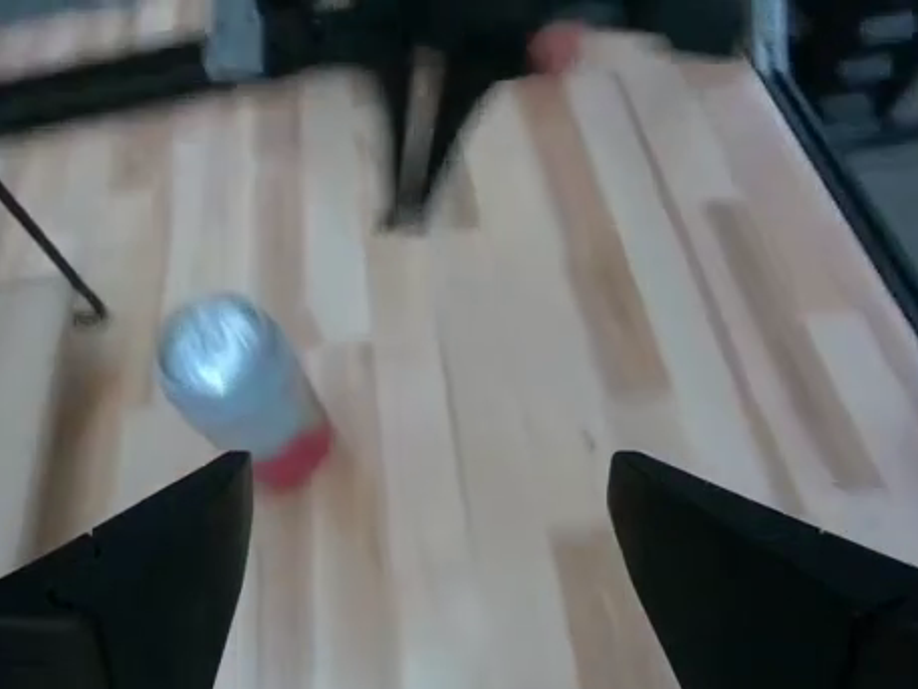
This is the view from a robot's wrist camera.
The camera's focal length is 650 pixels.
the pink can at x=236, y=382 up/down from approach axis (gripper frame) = Down: 0.055 metres.
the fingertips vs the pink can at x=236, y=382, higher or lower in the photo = Lower.
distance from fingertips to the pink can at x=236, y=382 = 0.211 metres.
